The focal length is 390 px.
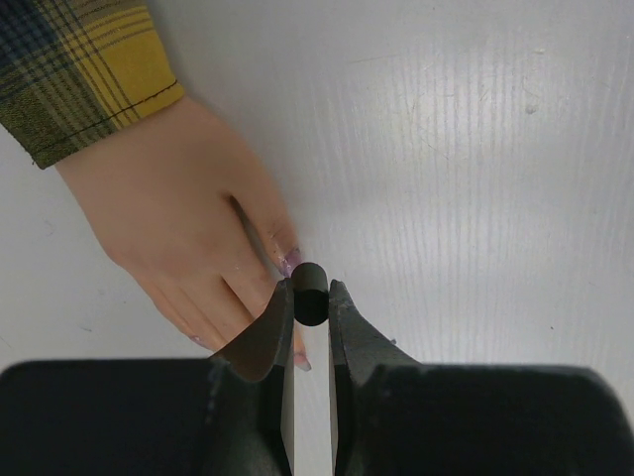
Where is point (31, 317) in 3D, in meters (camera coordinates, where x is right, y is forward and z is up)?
(-0.174, 0.232, -0.044)

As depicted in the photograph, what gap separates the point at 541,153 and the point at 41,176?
243 mm

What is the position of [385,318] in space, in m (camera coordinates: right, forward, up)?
(0.037, 0.216, -0.041)

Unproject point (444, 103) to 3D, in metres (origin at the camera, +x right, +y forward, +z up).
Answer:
(0.055, 0.170, 0.062)

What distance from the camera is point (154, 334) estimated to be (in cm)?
23.1

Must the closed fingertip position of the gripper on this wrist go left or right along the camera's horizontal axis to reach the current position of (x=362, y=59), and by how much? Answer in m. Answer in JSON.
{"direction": "right", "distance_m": 0.020}

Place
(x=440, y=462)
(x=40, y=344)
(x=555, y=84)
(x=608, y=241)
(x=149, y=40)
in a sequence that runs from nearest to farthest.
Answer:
(x=440, y=462)
(x=149, y=40)
(x=555, y=84)
(x=608, y=241)
(x=40, y=344)

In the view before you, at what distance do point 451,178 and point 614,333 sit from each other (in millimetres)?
131

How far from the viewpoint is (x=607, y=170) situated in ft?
0.580

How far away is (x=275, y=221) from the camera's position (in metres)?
0.181

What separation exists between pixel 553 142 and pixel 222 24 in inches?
6.07

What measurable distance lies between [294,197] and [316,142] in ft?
0.095

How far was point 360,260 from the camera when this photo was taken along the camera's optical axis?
0.665ft

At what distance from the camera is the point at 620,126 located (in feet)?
0.554

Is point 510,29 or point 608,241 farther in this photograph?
point 608,241

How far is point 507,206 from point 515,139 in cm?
3.2

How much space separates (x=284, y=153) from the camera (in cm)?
18.3

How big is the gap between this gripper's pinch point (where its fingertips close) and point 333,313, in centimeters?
4.2

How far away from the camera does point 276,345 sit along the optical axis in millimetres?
87

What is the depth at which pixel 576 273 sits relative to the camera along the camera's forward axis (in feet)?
0.649

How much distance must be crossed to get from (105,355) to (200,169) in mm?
152

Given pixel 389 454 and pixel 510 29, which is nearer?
pixel 389 454

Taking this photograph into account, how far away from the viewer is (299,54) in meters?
0.166

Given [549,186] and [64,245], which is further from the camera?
[64,245]

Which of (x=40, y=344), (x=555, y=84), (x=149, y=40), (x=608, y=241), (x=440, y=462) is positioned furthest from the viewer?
(x=40, y=344)

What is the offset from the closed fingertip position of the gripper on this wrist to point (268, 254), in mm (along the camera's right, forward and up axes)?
(-23, 38, 12)

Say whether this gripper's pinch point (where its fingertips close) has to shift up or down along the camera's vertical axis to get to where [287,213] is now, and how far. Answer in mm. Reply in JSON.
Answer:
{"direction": "up", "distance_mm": 32}
